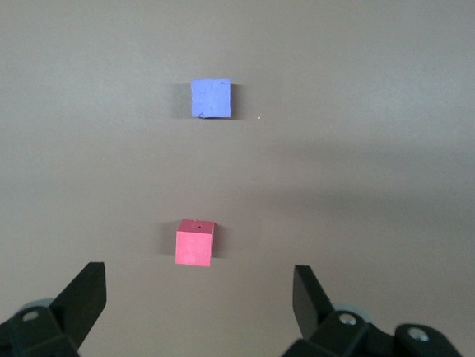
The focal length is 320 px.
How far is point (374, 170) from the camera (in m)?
0.56
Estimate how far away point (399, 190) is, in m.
0.57
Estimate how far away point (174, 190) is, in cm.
58.6
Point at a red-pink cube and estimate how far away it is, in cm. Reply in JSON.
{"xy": [194, 241], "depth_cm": 53.8}
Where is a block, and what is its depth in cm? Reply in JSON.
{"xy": [211, 93], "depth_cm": 50.2}
